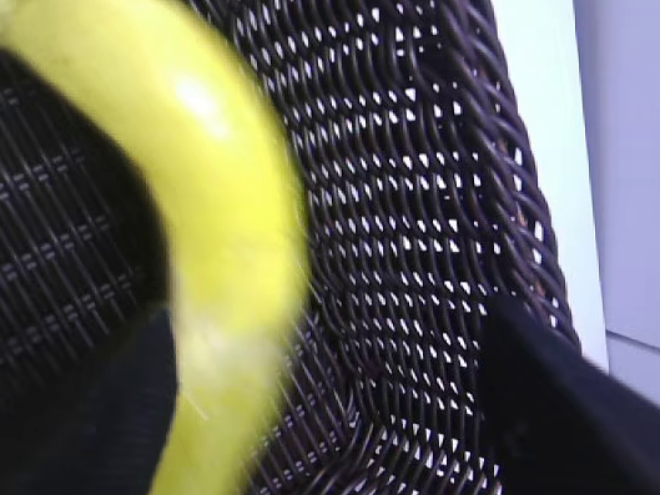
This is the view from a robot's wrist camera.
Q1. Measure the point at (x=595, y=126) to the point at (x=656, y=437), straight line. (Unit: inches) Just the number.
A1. 15.3

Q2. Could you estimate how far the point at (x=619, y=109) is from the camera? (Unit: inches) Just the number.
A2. 15.9

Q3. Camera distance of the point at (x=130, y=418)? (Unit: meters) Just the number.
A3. 0.098

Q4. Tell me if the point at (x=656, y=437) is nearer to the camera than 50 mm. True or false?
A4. false

